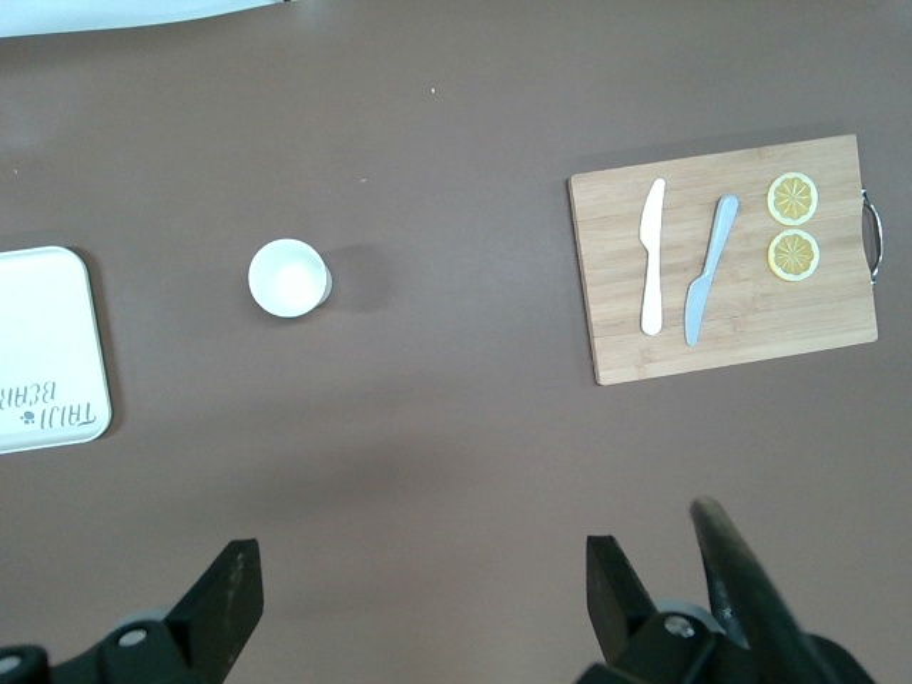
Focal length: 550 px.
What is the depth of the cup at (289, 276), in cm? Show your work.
Physical span ~ 7.7 cm
Edge pixels: (255, 299), (320, 256)
Span in pixels = sqrt((320 - 255)**2 + (299 - 256)**2) = 78 px
Depth = focal length * physical span / span in pixels = 550 * 7.7 / 78 = 54.3 cm
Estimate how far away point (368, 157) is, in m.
0.616
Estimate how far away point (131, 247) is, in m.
0.615
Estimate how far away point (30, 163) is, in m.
0.605
